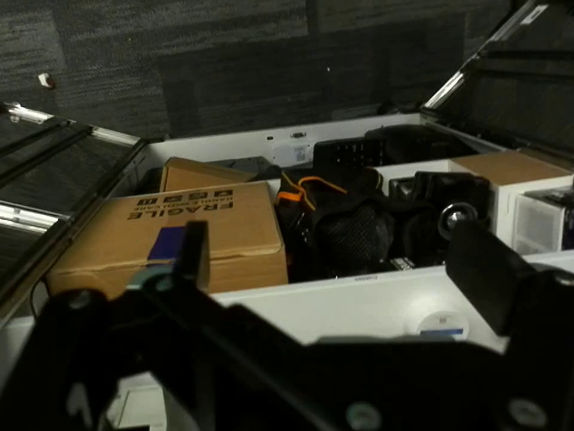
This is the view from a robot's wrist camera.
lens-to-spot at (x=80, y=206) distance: 69.3 centimetres
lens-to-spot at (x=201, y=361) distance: 9.5 centimetres
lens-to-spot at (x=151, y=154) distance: 107.6 centimetres
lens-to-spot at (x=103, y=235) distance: 67.6 centimetres
